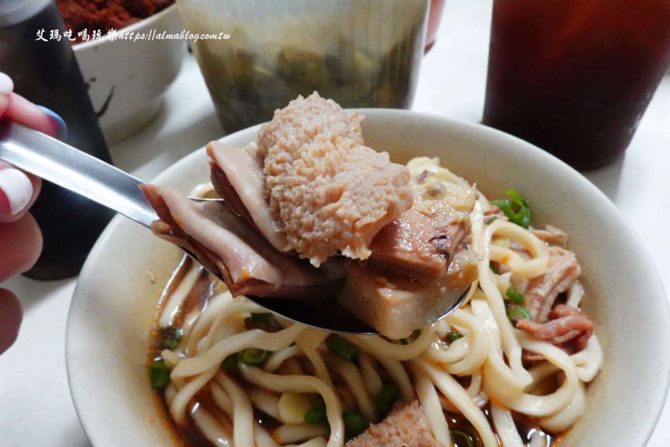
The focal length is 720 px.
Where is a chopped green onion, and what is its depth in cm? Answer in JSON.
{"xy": [515, 208], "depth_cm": 22.9}
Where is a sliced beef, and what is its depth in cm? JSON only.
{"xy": [233, 247], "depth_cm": 16.4}
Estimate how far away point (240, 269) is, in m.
0.160
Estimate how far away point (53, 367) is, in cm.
21.4
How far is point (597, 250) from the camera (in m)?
0.202
